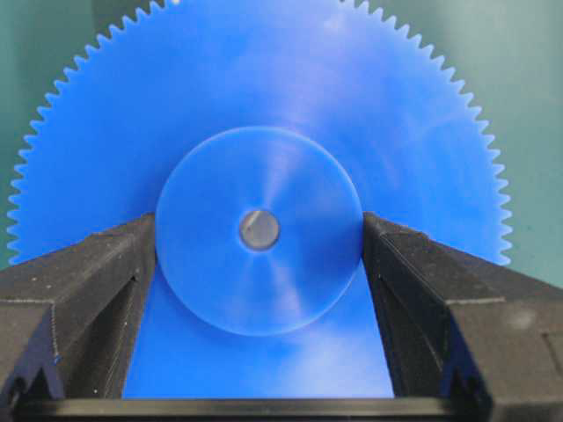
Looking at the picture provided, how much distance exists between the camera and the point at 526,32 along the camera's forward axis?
23.6 centimetres

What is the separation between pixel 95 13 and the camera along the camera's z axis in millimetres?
258

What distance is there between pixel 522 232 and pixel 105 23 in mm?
207

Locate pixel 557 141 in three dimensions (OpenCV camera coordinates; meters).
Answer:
(0.120, -0.028, 0.234)

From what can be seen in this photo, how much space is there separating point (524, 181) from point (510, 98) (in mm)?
36

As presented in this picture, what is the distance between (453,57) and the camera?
0.789ft

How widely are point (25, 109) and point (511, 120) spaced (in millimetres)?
220

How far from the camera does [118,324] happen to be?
0.133 meters

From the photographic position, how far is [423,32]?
0.242 m

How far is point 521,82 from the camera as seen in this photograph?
9.31 inches

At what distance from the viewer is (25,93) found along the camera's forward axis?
0.863ft

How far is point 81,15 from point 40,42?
0.078ft

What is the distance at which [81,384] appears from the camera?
122mm

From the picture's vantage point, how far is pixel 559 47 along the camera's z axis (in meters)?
0.234

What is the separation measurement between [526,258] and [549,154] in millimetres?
45

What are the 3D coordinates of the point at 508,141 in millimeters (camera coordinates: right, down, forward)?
(100, -28, 236)

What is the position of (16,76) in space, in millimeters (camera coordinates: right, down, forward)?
(-120, -62, 263)
